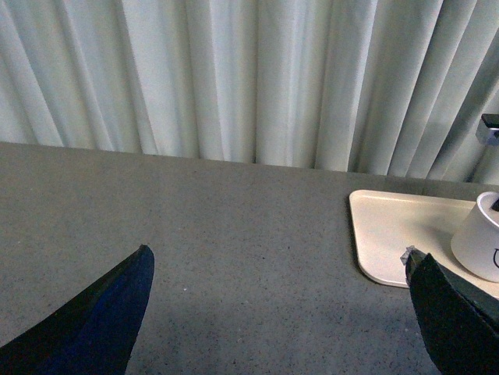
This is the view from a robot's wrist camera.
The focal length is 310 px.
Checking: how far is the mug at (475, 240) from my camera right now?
Looks like 40.5 cm.
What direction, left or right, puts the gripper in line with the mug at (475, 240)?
Right.
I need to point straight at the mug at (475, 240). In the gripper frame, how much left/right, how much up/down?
The gripper should go 28.9 cm to the right and 18.8 cm down.
